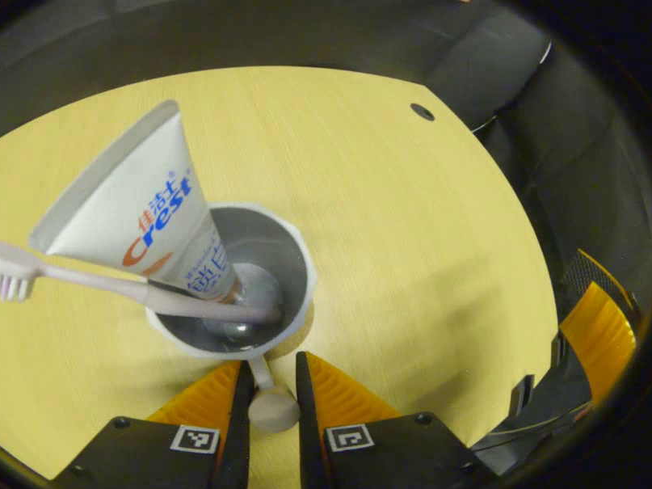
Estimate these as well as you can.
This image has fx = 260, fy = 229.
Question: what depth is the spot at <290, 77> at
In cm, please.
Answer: 39.2 centimeters.

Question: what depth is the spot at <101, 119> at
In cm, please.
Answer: 24.1 centimeters.

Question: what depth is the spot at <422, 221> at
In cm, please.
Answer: 32.8 centimeters.

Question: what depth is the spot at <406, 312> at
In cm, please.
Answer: 27.1 centimeters.

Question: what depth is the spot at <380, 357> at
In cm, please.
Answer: 24.2 centimeters.

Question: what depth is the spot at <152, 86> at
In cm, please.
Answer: 29.3 centimeters.

